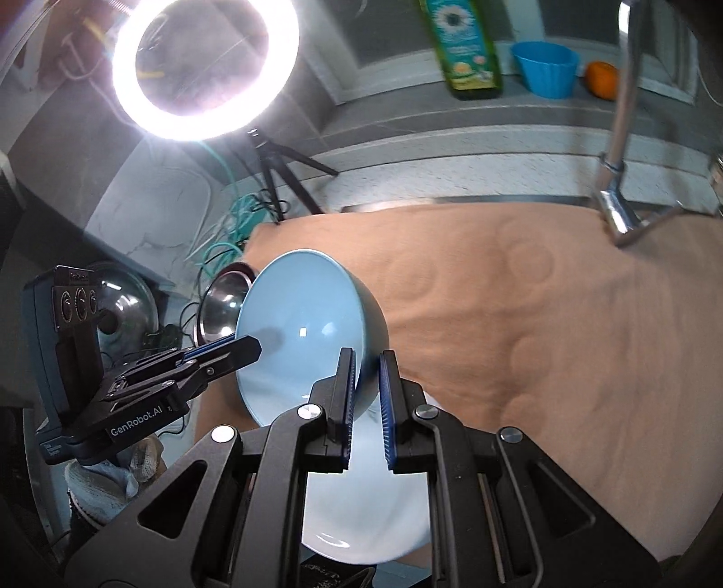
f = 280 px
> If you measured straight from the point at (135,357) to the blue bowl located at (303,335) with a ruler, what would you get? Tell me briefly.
My estimate is 0.680 m.
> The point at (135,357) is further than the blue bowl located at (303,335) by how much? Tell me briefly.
Something like 0.353 m.
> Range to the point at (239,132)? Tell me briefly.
Looks like 0.345 m.
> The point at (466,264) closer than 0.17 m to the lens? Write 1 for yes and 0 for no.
0
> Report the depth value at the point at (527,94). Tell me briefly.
About 0.293 m.
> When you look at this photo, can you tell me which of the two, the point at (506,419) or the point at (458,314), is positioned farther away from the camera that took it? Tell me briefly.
My answer is the point at (458,314).
